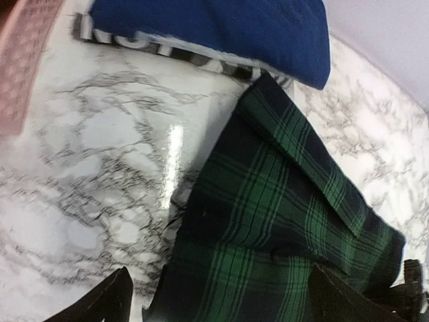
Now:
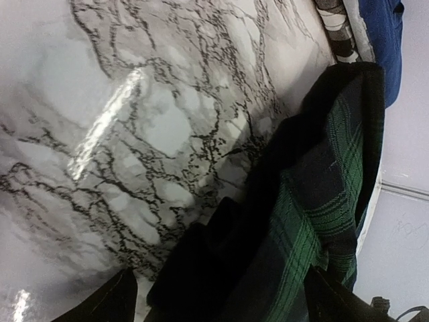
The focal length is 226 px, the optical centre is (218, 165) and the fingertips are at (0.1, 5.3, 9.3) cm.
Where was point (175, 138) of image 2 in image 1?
[133, 234]
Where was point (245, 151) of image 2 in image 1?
[179, 218]
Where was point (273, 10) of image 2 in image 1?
[153, 116]
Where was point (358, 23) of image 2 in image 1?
[226, 57]
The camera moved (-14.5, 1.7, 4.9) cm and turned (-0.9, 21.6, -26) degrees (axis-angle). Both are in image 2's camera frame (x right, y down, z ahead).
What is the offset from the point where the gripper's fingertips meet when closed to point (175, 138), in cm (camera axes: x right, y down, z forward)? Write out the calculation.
Same point in image 1: (133, 234)
Lens distortion: too large to triangulate
Depth ≈ 10.1 cm
Right of the camera = (x - centre x) · depth / focal length = (175 - 218) · 10.1 / 226 = -1.9 cm
Down from the camera = (y - centre y) · depth / focal length = (138 - 165) · 10.1 / 226 = -1.2 cm
From the fingertips = (right, down, depth) - fingertips = (-1.9, -1.2, 10.1) - (0.1, 5.3, 9.3) = (-2.0, -6.5, 0.8) cm
Would closing now pinch that exact spot? no
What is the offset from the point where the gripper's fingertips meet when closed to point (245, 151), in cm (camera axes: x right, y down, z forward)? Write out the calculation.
Same point in image 1: (179, 218)
Lens distortion: small
Corrected for the turn = (179, 218) rotated by (0.9, -21.6, 26) degrees = (60, 176)
Shift in x = 60 - 245 = -185 px
Pixels from centre = 60 - 218 = -158 px
Depth = (focal length · move right - pixels from centre · move ahead) / shift = (226 · (-14.5) - (-158) · 4.9) / (-185) = (-3277 - (-774.2)) / (-185) = -2502.8 / (-185) = 13.5 cm
Right of the camera = (x - centre x) · depth / focal length = (245 - 218) · 13.5 / 226 = 1.6 cm
Down from the camera = (y - centre y) · depth / focal length = (151 - 165) · 13.5 / 226 = -0.8 cm
From the fingertips = (right, down, depth) - fingertips = (1.6, -0.8, 13.5) - (0.1, 5.3, 9.3) = (1.5, -6.1, 4.2) cm
Would closing now pinch that exact spot? no
